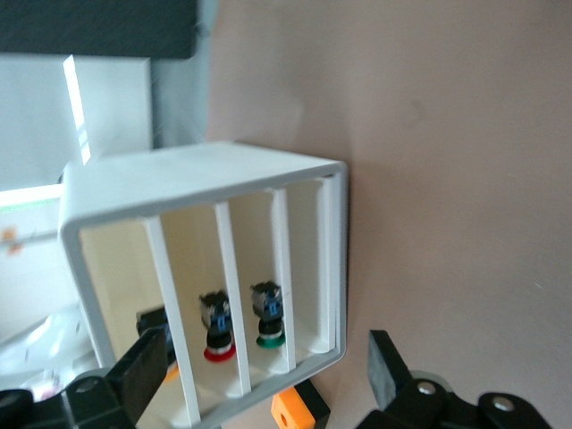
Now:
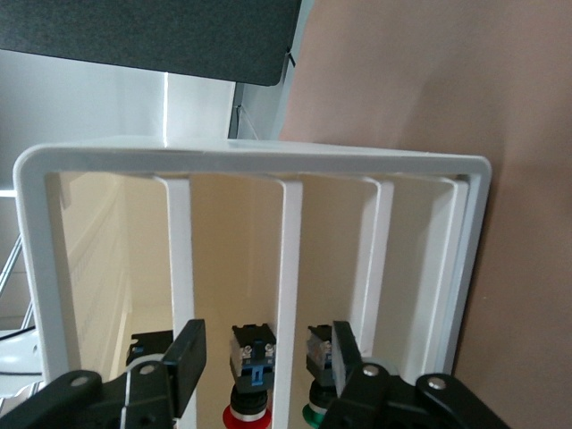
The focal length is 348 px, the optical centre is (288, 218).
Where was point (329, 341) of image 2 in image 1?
[264, 292]
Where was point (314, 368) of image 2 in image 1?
[258, 312]
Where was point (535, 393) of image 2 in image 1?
[384, 296]
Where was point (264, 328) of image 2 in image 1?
[219, 294]
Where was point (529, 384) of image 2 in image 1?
[381, 292]
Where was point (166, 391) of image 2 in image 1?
on the gripper
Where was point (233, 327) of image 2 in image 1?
[200, 297]
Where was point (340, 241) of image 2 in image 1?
[261, 227]
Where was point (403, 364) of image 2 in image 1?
[318, 297]
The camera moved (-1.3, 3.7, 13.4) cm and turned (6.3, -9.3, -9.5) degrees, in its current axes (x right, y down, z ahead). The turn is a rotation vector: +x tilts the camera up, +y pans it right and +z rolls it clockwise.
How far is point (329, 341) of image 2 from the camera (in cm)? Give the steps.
In image 1: (264, 292)
Lens distortion: small
Without the rotation = (264, 292) rotated by (-6.3, 9.3, 9.5) degrees = (305, 332)
Shift in x = 305 − 329 = -24 px
Pixels from centre = 305 − 288 = 17 px
Depth = (focal length × move right − pixels from centre × move ahead) ÷ shift = (348 × (-1.3) − 17 × 13.4) ÷ (-24) = (-452.4 − 227.8) ÷ (-24) = -680.2 ÷ (-24) = 28.3 cm
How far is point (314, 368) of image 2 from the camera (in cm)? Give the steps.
In image 1: (258, 312)
Lens distortion: small
Without the rotation = (258, 312) rotated by (-6.3, 9.3, 9.5) degrees = (295, 352)
Shift in x = 295 − 314 = -19 px
Pixels from centre = 295 − 288 = 7 px
Depth = (focal length × move right − pixels from centre × move ahead) ÷ shift = (348 × (-1.3) − 7 × 13.4) ÷ (-19) = (-452.4 − 93.8) ÷ (-19) = -546.2 ÷ (-19) = 28.7 cm
